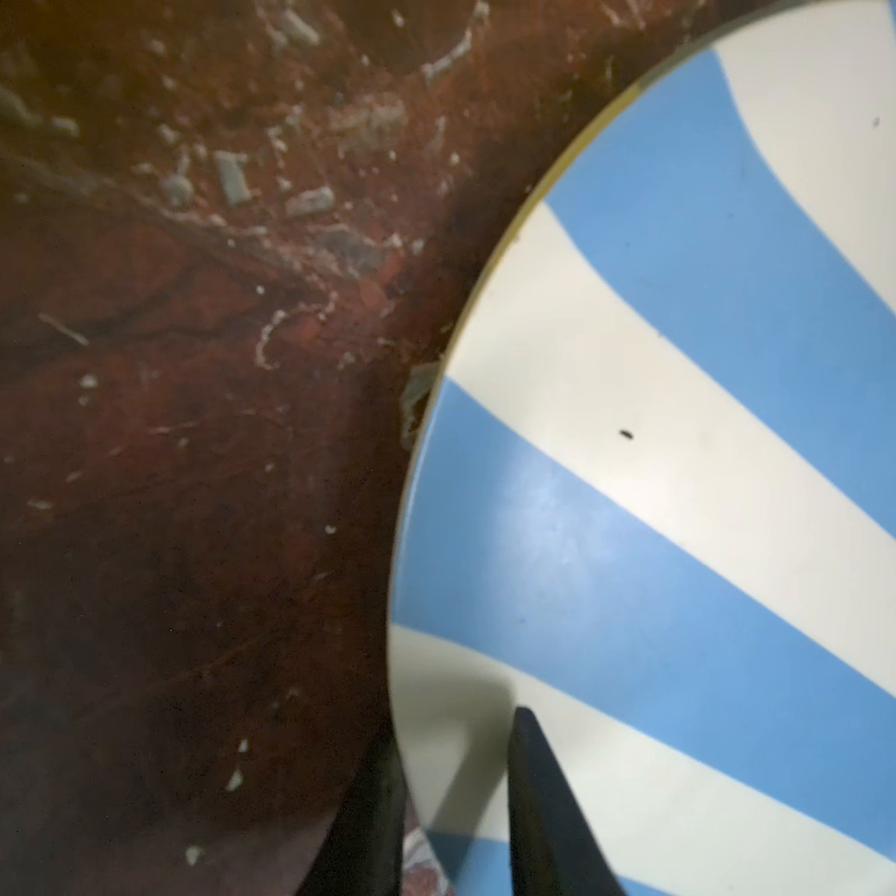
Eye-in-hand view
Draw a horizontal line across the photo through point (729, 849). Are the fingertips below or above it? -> above
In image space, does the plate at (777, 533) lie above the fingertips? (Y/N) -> Y
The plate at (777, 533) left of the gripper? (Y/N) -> N
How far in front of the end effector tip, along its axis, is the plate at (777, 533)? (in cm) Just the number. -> 2.3
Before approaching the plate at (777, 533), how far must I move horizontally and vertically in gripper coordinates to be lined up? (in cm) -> right: 6.8, up: 2.6
